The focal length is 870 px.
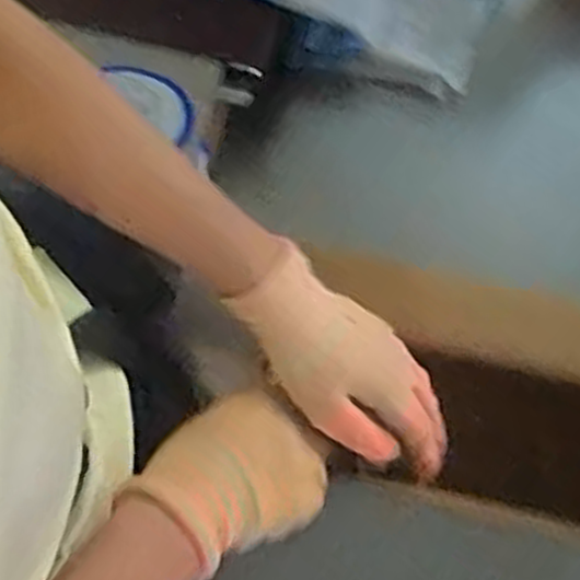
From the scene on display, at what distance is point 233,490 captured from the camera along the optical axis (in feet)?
1.508

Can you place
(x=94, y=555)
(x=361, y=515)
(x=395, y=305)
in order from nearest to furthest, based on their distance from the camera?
(x=94, y=555) → (x=395, y=305) → (x=361, y=515)

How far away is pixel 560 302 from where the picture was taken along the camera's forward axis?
1.795 feet

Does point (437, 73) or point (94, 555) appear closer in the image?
point (94, 555)

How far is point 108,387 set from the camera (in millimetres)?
457

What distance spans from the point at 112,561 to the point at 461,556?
1.840 ft

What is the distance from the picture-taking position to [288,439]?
0.476m

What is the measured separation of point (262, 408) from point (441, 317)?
15.3cm

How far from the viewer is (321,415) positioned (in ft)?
1.593

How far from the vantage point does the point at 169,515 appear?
441 millimetres

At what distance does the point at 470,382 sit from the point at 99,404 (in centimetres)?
23.5

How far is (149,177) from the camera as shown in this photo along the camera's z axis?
17.38 inches

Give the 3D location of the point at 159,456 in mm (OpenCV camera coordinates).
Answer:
(-68, 87, 456)

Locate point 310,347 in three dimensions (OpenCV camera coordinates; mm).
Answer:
(11, 31, 474)

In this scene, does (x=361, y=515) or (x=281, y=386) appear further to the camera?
(x=361, y=515)

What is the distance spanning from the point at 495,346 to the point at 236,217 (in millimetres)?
197

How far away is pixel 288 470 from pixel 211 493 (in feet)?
0.151

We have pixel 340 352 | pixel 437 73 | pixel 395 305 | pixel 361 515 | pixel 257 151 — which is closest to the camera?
pixel 340 352

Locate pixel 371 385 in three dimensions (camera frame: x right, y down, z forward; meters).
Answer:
(0.045, 0.052, 0.478)

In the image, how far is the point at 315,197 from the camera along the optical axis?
0.795 metres

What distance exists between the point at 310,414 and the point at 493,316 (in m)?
0.148

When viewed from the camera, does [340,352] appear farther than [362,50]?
No

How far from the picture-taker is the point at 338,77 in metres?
0.747
